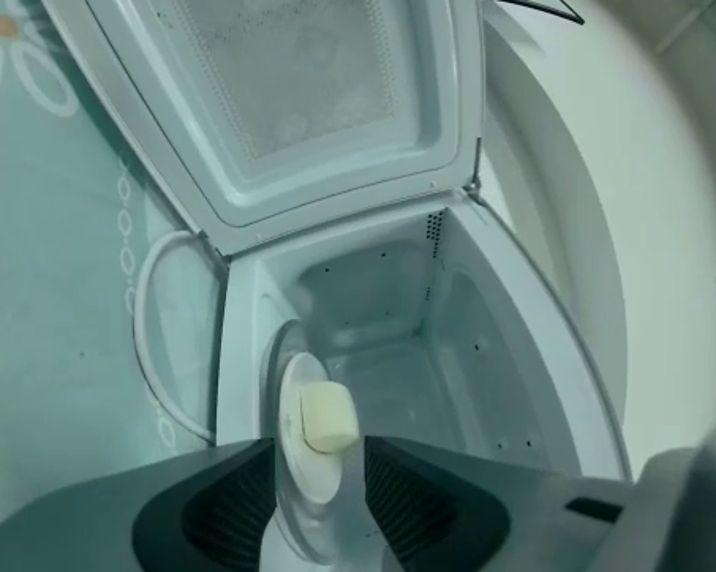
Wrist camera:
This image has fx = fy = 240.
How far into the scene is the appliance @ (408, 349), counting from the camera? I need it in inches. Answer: approx. 16.1 in
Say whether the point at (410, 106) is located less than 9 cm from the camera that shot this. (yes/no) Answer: no
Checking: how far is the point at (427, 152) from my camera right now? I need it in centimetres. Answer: approx. 18.0 cm
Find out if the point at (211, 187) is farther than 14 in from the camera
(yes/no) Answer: no
